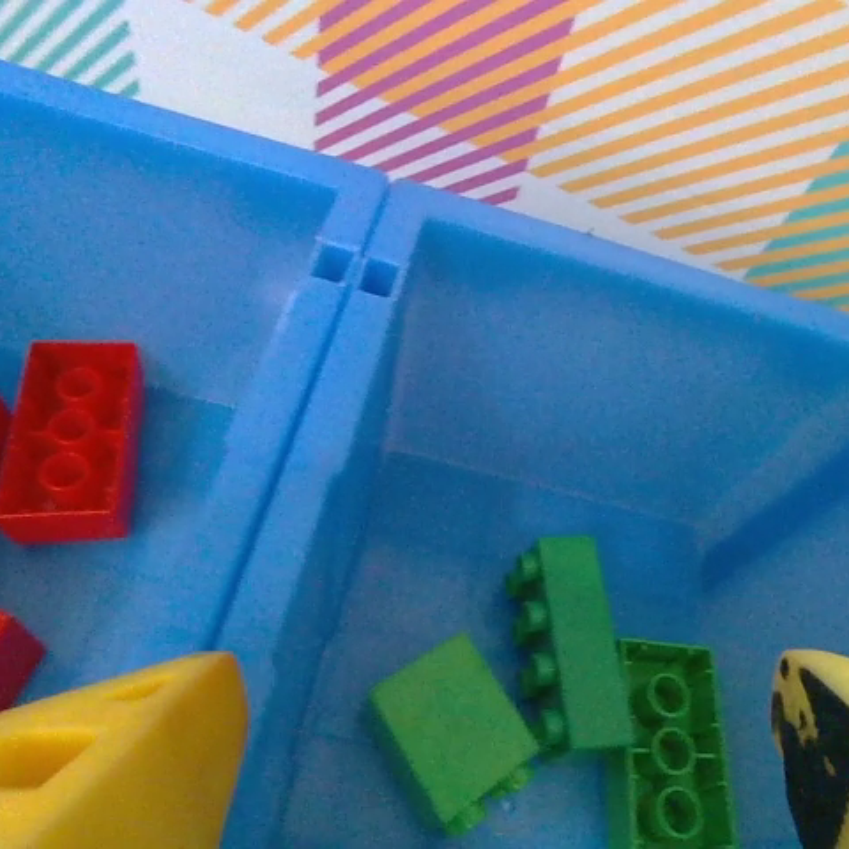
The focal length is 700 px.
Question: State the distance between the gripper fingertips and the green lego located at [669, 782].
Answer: 0.136 m

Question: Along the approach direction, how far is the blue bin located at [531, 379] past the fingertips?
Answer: 0.136 m

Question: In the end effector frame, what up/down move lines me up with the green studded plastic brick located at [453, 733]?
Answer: down by 0.083 m

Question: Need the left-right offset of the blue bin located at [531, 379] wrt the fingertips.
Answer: right by 0.009 m

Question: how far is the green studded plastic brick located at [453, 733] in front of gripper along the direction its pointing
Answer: 0.063 m

